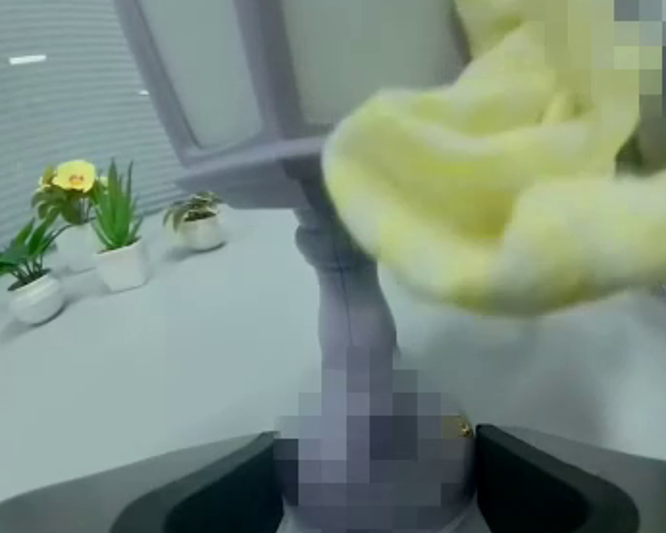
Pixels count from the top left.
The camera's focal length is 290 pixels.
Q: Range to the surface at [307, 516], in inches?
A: 2.6 in
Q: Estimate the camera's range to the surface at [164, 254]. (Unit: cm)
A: 39.9 cm
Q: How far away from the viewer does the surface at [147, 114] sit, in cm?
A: 71.8 cm
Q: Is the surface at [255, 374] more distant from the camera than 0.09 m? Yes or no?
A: yes
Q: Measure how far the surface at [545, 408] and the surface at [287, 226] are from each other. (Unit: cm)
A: 42.6 cm
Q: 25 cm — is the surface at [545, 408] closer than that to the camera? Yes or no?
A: yes
